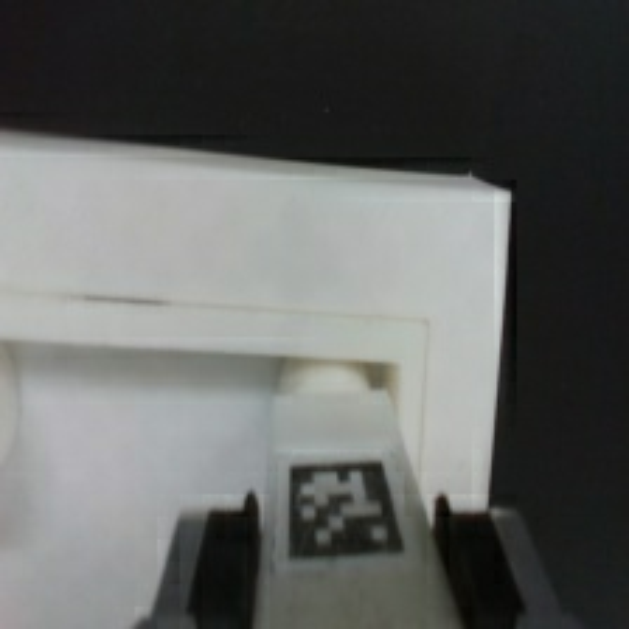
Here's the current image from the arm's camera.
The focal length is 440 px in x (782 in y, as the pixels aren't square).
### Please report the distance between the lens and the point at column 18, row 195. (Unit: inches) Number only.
4.3

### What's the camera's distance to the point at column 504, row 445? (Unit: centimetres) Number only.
15.8

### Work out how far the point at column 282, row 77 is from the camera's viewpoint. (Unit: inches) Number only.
5.4

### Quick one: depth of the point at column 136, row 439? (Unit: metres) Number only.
0.149

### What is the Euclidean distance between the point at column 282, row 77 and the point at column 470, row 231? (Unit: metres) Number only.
0.062

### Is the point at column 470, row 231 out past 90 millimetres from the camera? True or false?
true

